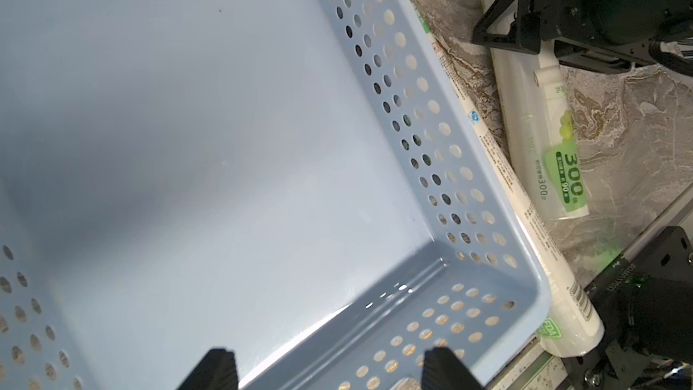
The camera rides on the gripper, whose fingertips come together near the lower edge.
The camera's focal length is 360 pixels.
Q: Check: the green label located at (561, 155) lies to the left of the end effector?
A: No
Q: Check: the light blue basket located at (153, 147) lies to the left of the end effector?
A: Yes
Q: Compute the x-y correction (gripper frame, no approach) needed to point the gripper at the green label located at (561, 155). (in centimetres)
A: 19.1 cm right, then 3.7 cm down
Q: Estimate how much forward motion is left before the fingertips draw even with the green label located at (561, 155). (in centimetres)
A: 20.8 cm
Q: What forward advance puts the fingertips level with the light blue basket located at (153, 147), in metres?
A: 0.148 m
